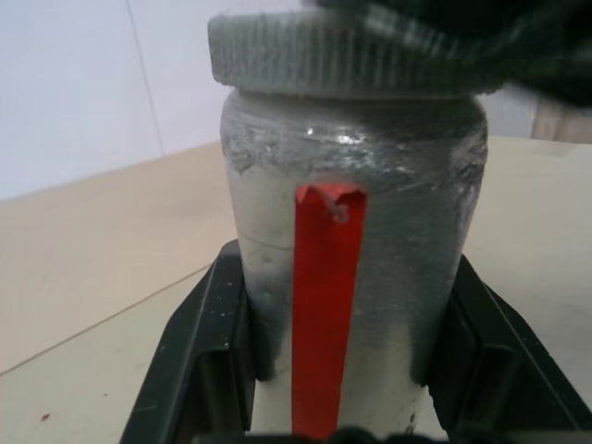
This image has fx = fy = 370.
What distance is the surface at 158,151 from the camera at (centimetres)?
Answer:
It's about 67.9 centimetres away.
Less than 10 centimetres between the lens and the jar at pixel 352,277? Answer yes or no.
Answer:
yes
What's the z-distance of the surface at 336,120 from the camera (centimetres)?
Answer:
Estimated at 5.3 centimetres.
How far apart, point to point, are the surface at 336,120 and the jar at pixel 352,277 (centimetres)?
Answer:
Around 2.4 centimetres.
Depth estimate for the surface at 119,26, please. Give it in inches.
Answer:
That's 22.8 inches.
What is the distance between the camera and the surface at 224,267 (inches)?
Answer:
Roughly 2.9 inches.
